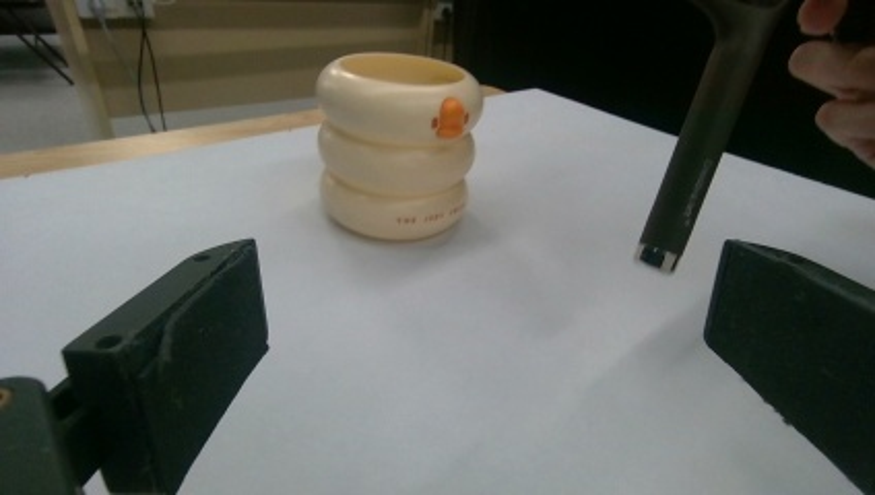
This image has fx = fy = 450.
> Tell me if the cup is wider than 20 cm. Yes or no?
no
